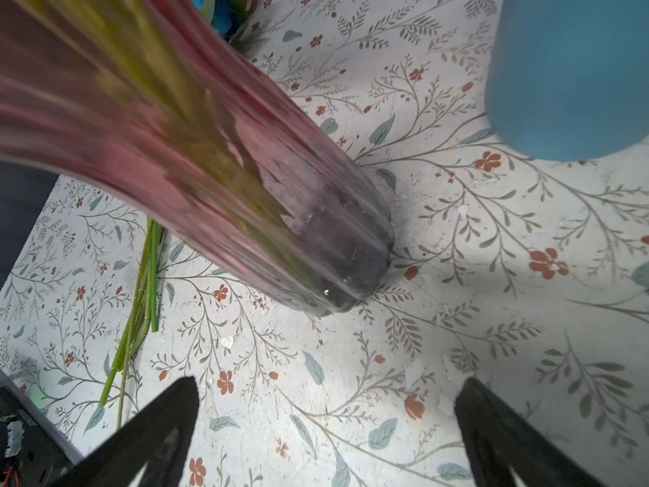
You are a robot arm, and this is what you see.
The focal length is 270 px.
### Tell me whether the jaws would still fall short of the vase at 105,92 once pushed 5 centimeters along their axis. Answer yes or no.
No.

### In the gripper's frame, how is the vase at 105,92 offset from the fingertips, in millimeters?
Move the gripper 62 millimeters to the left, 88 millimeters up and 20 millimeters forward.

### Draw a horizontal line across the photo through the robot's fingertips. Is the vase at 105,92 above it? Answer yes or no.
Yes.

